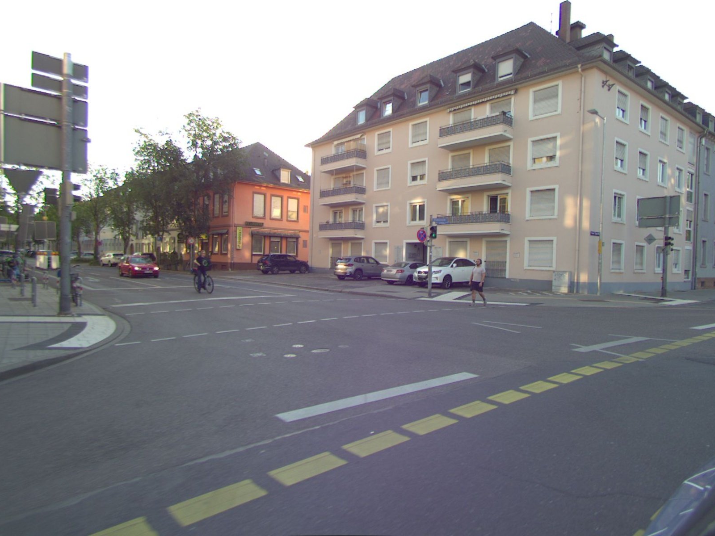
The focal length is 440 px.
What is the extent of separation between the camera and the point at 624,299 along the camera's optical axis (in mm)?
19926

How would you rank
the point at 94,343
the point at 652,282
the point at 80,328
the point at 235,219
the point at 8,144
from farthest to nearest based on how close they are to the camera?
the point at 235,219 → the point at 652,282 → the point at 8,144 → the point at 80,328 → the point at 94,343

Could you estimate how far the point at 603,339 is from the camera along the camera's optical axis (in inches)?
362

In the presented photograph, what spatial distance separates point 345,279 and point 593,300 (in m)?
15.3

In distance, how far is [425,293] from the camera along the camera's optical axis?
21.0 metres

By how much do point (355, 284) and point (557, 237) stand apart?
36.4ft

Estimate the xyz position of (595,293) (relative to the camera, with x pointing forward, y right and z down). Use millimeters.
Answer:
(22216, 11682, 1195)

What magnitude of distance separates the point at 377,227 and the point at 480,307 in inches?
730

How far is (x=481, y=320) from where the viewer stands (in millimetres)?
11752

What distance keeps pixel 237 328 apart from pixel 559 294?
1659cm

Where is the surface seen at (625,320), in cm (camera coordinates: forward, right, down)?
(1253, 738, 141)

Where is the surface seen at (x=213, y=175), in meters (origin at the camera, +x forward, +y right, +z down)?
(39.20, -12.88, -8.01)

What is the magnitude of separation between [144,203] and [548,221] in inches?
1475

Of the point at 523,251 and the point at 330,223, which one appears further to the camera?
the point at 330,223

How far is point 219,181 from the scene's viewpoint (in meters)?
38.6

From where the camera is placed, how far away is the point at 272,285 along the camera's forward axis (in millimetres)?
25628

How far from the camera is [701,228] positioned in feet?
108

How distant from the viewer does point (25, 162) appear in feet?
34.3

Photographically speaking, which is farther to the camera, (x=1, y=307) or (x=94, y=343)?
(x=1, y=307)

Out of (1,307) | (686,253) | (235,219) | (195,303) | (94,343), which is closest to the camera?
(94,343)

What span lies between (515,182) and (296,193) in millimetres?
25782

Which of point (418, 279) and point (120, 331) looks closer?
point (120, 331)

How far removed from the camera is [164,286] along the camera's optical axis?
21.8m
